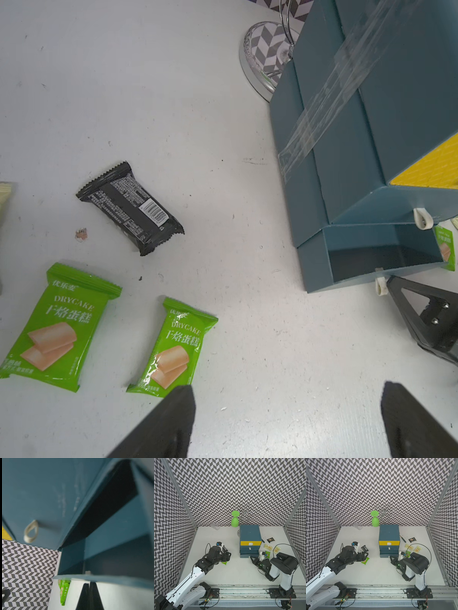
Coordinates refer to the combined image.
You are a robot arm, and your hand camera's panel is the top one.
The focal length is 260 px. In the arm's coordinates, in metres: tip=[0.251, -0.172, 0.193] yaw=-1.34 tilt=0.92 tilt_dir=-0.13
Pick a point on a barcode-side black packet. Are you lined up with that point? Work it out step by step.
Barcode-side black packet: at (130, 208)
Spot straight below the gripper: (187, 356)
Error right in the image ≈ -0.069 m
Error up in the image ≈ 0.127 m
Image right, in the arm's axes = (cos(yaw), sin(yaw)) = (cos(-1.34), sin(-1.34)) = (0.229, -0.973)
Image up, in the arm's axes = (-sin(yaw), cos(yaw)) = (0.973, 0.229)
Move = error right * image right + error up * image up = -0.069 * (0.229, -0.973) + 0.127 * (0.973, 0.229) = (0.108, 0.096) m
Target = tip + move = (0.251, -0.172) + (0.108, 0.096) = (0.359, -0.076) m
Length of the move = sqrt(0.108^2 + 0.096^2) = 0.144 m
Lined up (within 0.02 m)? 0.144 >= 0.02, so no
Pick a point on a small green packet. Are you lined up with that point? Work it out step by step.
Small green packet: at (172, 348)
Spot straight below the gripper: (187, 356)
Error right in the image ≈ -0.014 m
Error up in the image ≈ 0.007 m
Image right, in the arm's axes = (cos(yaw), sin(yaw)) = (cos(-1.34), sin(-1.34)) = (0.229, -0.973)
Image up, in the arm's axes = (-sin(yaw), cos(yaw)) = (0.973, 0.229)
Move = error right * image right + error up * image up = -0.014 * (0.229, -0.973) + 0.007 * (0.973, 0.229) = (0.004, 0.015) m
Target = tip + move = (0.251, -0.172) + (0.004, 0.015) = (0.255, -0.157) m
Length of the move = sqrt(0.004^2 + 0.015^2) = 0.016 m
Lined up (within 0.02 m)? 0.016 < 0.02, so yes
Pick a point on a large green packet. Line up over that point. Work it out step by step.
Large green packet: at (58, 328)
Spot straight below the gripper: (187, 356)
Error right in the image ≈ -0.103 m
Error up in the image ≈ 0.021 m
Image right, in the arm's axes = (cos(yaw), sin(yaw)) = (cos(-1.34), sin(-1.34)) = (0.229, -0.973)
Image up, in the arm's axes = (-sin(yaw), cos(yaw)) = (0.973, 0.229)
Move = error right * image right + error up * image up = -0.103 * (0.229, -0.973) + 0.021 * (0.973, 0.229) = (-0.003, 0.105) m
Target = tip + move = (0.251, -0.172) + (-0.003, 0.105) = (0.248, -0.067) m
Length of the move = sqrt((-0.003)^2 + 0.105^2) = 0.105 m
Lined up to begin with (within 0.02 m)? 0.105 >= 0.02, so no
